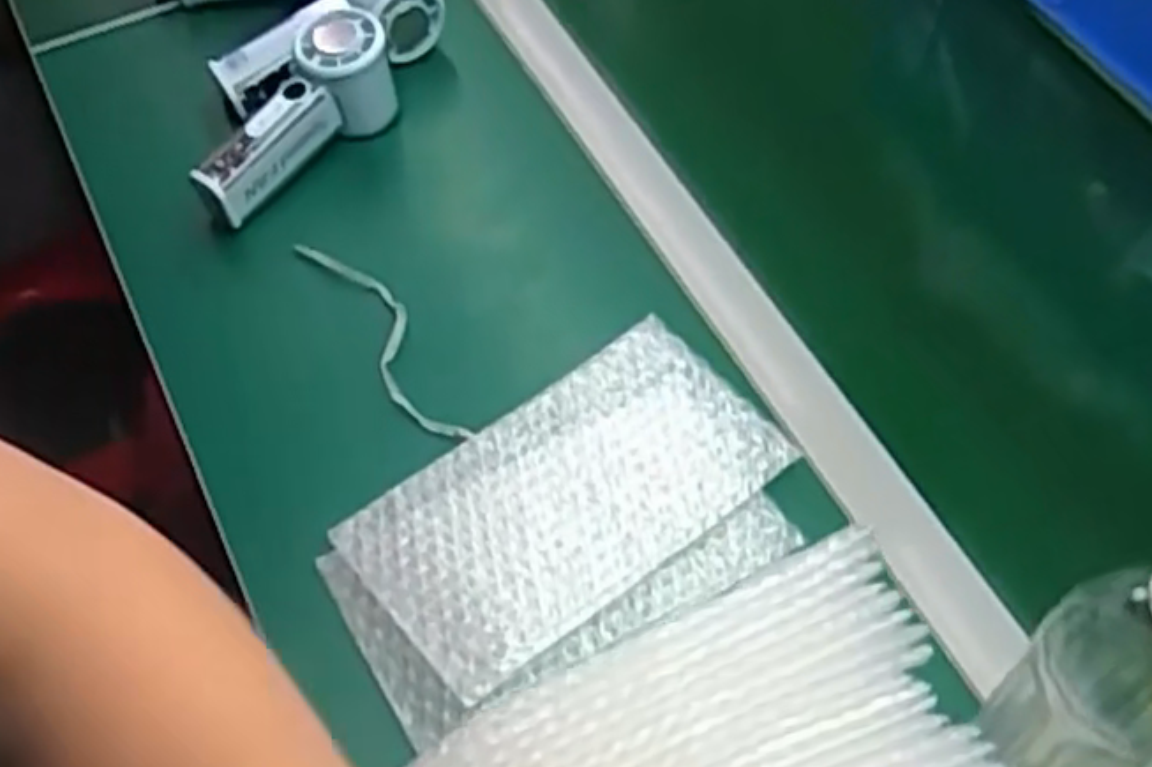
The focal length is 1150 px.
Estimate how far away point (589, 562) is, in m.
0.59
